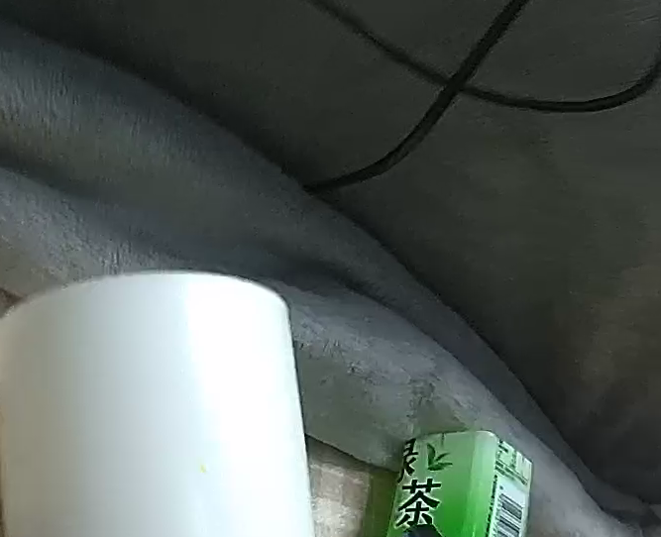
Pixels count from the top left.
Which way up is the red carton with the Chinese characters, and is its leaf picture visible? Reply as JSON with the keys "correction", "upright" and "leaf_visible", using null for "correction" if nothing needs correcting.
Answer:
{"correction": "The carton is green, not red.", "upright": true, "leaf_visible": true}
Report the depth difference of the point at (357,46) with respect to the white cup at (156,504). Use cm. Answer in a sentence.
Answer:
Behind the white cup at (156,504), at a greater camera distance, sits the point at (357,46), by 5.8 centimeters.
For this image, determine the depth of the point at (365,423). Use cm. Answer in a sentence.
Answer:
The camera is separated from the point at (365,423) by 20.9 centimeters.
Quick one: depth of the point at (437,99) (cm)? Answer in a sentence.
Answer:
The photo places the point at (437,99) at a depth of 16.7 centimeters.
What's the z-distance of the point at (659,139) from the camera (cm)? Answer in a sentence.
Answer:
The point at (659,139) appears at a camera distance of 17.1 centimeters.
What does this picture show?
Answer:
A plain white cylindrical object and a green carton with Chinese writing are in front of a rumpled grey fuzzy fabric, with black cables on a dark surface behind.
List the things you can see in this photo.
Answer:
White cylinder, green carton, grey fuzzy fabric, black cables, checked cloth
